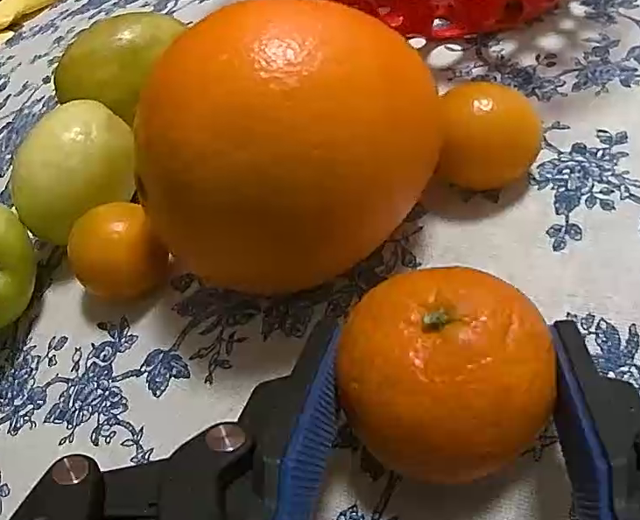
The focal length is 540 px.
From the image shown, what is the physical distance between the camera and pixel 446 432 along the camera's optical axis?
91mm

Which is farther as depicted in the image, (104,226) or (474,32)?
(474,32)

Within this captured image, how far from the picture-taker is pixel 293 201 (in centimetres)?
11.6

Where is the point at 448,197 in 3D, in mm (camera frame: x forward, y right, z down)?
(172, 42, -20)

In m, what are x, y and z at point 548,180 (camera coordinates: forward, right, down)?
(0.166, 0.075, -0.026)

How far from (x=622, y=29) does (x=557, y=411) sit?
0.687 ft

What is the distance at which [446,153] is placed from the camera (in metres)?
0.16

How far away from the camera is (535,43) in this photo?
0.722ft

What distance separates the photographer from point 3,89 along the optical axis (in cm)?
34.1

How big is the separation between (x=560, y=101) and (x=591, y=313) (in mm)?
99

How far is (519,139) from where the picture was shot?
0.15 metres

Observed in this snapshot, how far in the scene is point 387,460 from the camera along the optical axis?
103 millimetres

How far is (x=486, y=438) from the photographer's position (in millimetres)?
91

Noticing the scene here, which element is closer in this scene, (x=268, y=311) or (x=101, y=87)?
(x=268, y=311)

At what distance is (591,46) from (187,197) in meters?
0.20

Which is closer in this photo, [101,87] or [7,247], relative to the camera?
[7,247]

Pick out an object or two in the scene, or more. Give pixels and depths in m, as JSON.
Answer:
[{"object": "mandarin", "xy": [446, 374], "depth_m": 0.091}]

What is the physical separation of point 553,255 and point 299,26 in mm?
96
